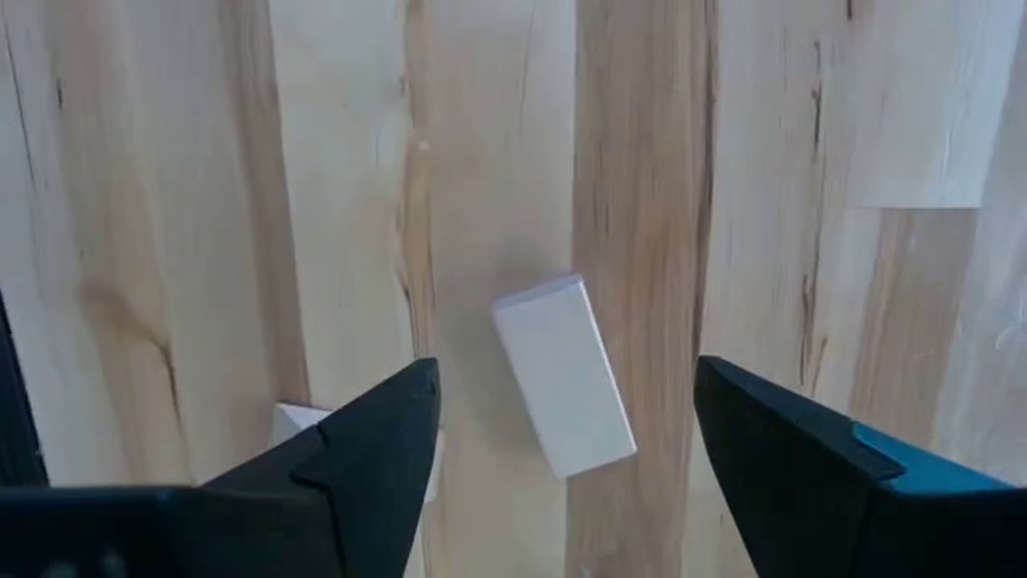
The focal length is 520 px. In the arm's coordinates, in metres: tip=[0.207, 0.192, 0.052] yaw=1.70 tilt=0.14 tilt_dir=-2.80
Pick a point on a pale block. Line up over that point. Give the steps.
Pale block: at (560, 398)
Going straight down, the gripper lands at: (561, 315)
Offset right in the image ≈ 0.000 m
Offset up in the image ≈ -0.028 m
Image right, in the arm's axes = (cos(yaw), sin(yaw)) = (cos(1.70), sin(1.70)) = (-0.129, 0.992)
Image up, in the arm's axes = (-sin(yaw), cos(yaw)) = (-0.992, -0.129)
Move = offset right * image right + offset up * image up = 0.000 * (-0.129, 0.992) + (-0.028) * (-0.992, -0.129) = (0.028, 0.004) m
New position = tip + move = (0.207, 0.192) + (0.028, 0.004) = (0.235, 0.196) m
Length of the move = sqrt(0.028^2 + 0.004^2) = 0.028 m
Lined up already (within 0.02 m)? 0.028 >= 0.02, so no
